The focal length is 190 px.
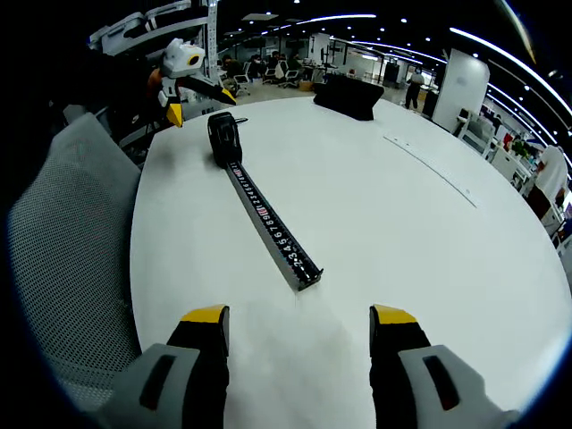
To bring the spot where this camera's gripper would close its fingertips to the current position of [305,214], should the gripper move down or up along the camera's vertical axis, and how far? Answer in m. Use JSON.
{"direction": "up", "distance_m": 0.067}

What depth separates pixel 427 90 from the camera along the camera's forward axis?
358.2 cm

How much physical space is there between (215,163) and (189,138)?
7.25 inches

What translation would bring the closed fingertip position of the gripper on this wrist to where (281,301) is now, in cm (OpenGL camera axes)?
(-1.5, -1.4, -3.8)

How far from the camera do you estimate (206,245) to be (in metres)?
0.200

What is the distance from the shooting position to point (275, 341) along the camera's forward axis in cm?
13.8

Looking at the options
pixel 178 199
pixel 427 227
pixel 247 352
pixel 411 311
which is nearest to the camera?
pixel 247 352

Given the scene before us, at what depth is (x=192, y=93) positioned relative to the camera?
905 millimetres

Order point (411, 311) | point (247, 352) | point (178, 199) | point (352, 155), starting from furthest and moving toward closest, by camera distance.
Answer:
point (352, 155)
point (178, 199)
point (411, 311)
point (247, 352)

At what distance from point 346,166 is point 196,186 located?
0.253m

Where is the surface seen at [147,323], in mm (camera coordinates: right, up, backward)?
(-150, -107, -130)

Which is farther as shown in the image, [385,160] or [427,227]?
[385,160]

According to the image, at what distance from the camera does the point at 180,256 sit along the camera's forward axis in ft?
0.616

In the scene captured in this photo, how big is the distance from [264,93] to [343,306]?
4650 mm

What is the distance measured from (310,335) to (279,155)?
0.292m

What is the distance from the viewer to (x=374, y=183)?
28.6cm

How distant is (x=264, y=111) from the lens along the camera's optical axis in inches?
20.68

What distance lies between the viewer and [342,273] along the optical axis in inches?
7.23

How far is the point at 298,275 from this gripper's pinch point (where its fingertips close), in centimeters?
4.2

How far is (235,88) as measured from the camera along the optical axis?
3457 millimetres

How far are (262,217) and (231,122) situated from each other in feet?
0.568

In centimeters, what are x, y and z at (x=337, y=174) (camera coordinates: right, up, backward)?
(7.1, 7.3, -29.6)

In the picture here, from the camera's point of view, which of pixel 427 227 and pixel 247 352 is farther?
pixel 427 227

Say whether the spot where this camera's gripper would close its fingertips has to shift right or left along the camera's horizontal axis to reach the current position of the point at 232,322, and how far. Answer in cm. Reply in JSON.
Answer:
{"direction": "left", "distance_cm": 5.8}

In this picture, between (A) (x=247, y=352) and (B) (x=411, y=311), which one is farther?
(B) (x=411, y=311)

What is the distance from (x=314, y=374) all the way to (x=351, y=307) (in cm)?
7.3

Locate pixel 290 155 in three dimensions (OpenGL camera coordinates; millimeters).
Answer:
(-6, 117, -332)
